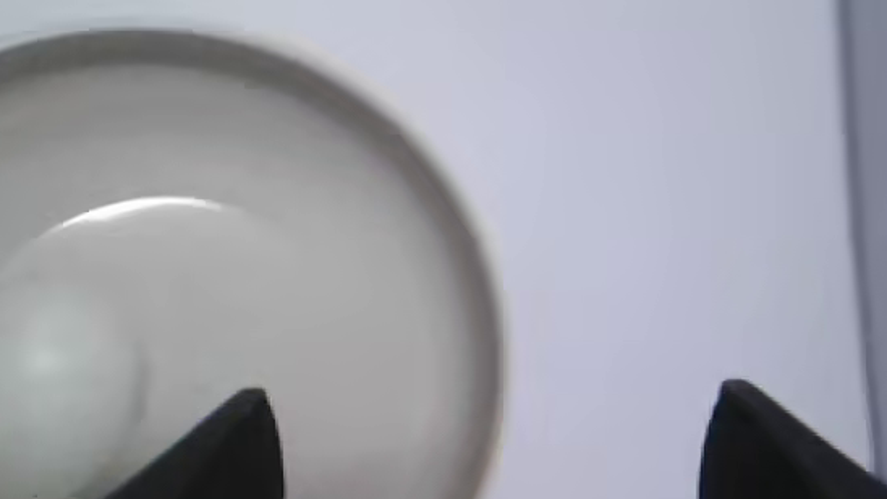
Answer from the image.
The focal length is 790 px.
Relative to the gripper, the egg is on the left.
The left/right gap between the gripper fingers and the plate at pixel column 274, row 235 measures 70 mm to the left.
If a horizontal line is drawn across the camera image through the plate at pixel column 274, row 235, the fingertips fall below it.
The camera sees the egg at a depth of 231 mm.
